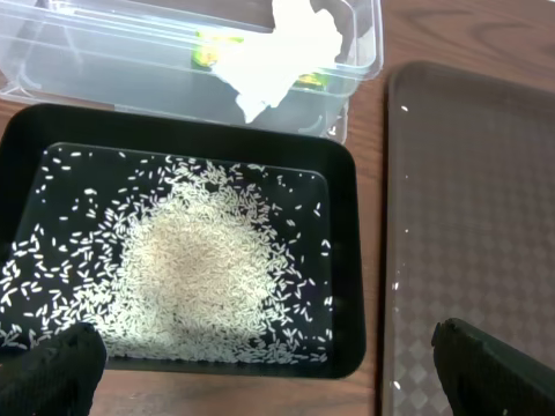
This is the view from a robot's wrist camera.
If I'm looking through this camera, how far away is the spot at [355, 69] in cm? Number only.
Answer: 26.9
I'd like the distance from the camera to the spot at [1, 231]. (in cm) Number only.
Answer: 26.4
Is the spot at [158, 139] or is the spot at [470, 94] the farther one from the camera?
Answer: spot at [470, 94]
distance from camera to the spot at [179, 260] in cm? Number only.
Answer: 29.1
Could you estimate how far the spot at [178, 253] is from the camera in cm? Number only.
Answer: 29.3
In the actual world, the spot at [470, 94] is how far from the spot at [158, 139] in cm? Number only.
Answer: 34.6
